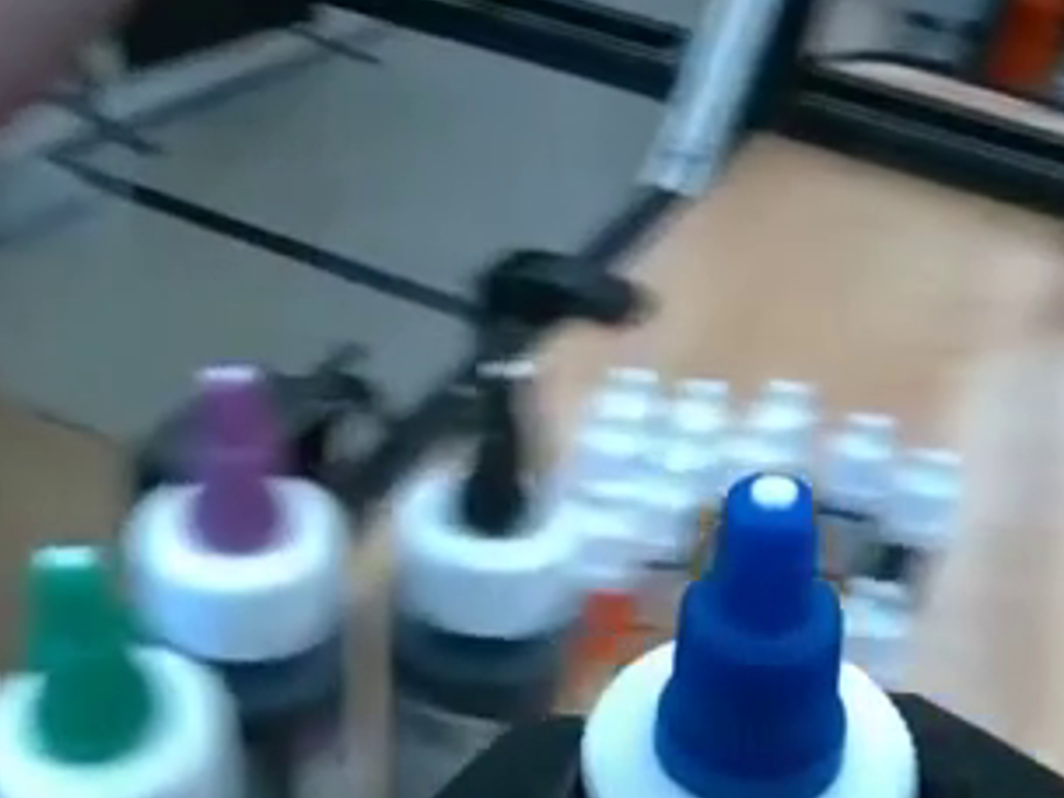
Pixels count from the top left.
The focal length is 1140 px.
Prompt: Hooking the small dark food coloring bottle at (750,764) and towing it rightward across the picture would take it which way, away from the centre or toward the centre?
Response: Away from the centre

Prompt: If a cloth were dragged sideways across the view toward the right, which would be the final one it met, the small dark food coloring bottle at (750,764) or the purple-tipped?
Response: The small dark food coloring bottle

Prompt: Would a stick that only spans the distance from the camera to the small dark food coloring bottle at (750,764) be long enough to touch the purple-tipped from the camera?
Response: No

Prompt: If a horizontal line swept down the image from its top edge, which would it touch first, the small dark food coloring bottle at (750,764) or the purple-tipped?
Response: The purple-tipped

Prompt: Suppose you trimmed away the right half of the picture. Would most of the purple-tipped remain?
Response: Yes

